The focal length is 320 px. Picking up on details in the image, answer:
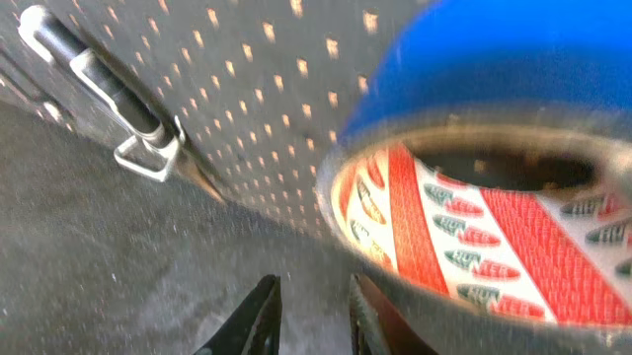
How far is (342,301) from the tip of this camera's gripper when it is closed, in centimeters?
21.2

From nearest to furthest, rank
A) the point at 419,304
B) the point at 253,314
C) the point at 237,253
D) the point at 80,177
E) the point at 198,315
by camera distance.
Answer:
the point at 253,314 → the point at 419,304 → the point at 198,315 → the point at 237,253 → the point at 80,177

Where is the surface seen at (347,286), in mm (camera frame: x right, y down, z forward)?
(28, 97, 298)

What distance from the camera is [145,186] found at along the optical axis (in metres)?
0.381

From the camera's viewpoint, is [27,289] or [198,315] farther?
[27,289]

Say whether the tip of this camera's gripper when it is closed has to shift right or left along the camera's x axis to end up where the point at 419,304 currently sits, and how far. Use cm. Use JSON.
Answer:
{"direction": "right", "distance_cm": 8.9}

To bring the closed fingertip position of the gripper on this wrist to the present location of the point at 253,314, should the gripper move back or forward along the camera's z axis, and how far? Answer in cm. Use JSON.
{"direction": "back", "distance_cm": 2.9}

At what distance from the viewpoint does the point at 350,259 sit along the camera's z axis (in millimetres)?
310

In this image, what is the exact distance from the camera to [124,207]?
0.371m

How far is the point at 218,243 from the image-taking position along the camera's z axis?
33.5cm

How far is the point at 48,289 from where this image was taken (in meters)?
0.330

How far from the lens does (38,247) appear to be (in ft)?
1.173

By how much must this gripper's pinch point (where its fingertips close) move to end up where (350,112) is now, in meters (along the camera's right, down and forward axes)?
(0.015, -0.059, 0.046)

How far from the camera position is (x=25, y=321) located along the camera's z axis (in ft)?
1.036

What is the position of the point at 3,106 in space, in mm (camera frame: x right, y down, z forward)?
(-472, -112, 483)

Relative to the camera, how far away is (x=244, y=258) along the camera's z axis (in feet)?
1.060

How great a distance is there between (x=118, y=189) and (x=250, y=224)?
178 millimetres

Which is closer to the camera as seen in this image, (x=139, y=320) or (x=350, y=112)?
(x=350, y=112)

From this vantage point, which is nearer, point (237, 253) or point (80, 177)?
point (237, 253)

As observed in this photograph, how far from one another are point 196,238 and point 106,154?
0.188 meters

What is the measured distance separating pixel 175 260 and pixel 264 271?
0.096m

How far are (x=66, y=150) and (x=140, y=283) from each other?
0.779 ft

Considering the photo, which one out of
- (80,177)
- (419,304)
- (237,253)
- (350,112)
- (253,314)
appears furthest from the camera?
(80,177)

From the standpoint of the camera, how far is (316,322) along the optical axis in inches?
11.25

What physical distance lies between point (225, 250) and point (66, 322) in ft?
0.541

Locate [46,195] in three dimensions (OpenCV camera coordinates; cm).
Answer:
(-33.2, 1.8, 39.3)

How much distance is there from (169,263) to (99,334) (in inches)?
3.37
